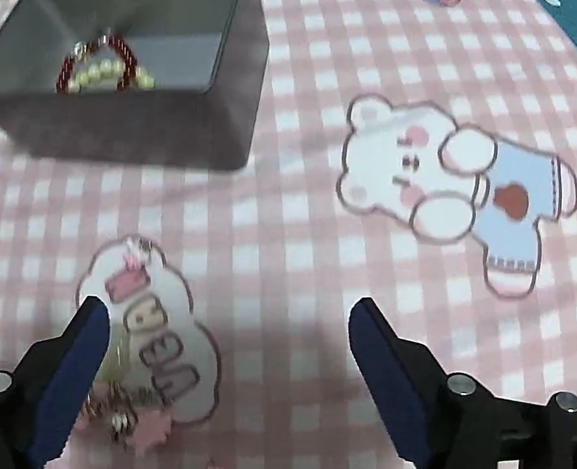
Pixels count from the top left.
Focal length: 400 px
<question>how far is it point (x=56, y=325) to point (x=250, y=222)
Use inches. Tell me briefly.</question>
<answer>Around 4.4in, point to point.</answer>
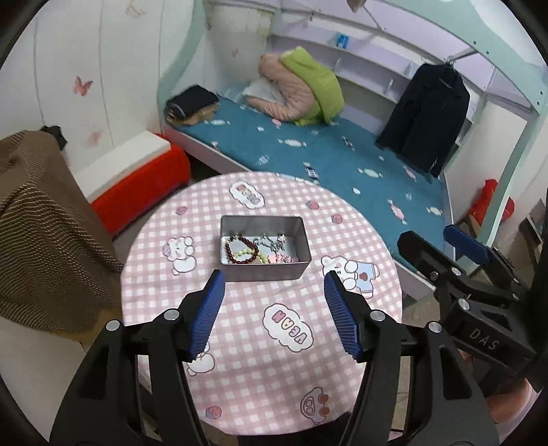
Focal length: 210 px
<question>how far is it point (x=153, y=147) to point (x=263, y=62)
Use inches. Tell me briefly.</question>
<answer>Around 38.0in, point to point.</answer>
